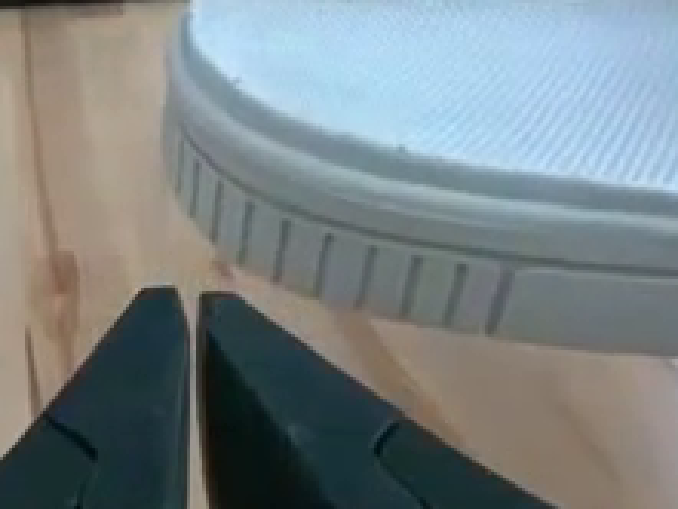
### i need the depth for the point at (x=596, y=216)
About 13.0 cm

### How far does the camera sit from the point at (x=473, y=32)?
About 17.1 cm

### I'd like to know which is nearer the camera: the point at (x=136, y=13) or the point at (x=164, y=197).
The point at (x=164, y=197)

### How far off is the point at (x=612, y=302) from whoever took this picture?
About 13.5 cm

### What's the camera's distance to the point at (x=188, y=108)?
About 14.1 cm

